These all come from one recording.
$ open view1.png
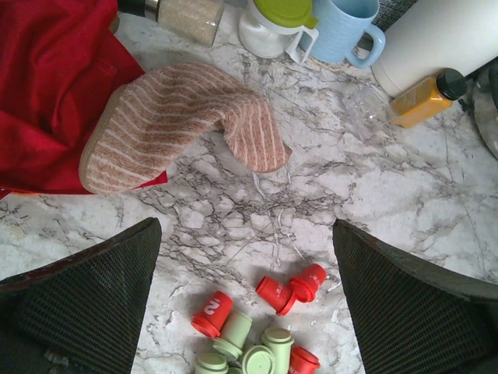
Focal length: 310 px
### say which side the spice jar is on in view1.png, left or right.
right

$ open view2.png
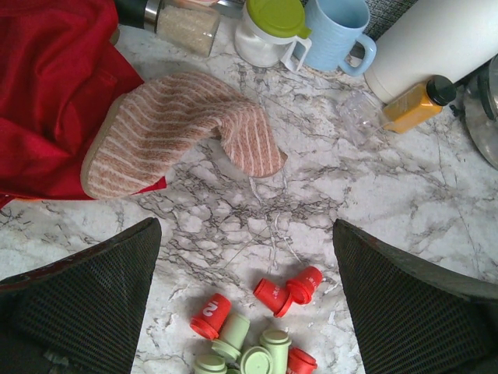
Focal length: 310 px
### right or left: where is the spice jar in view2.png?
right

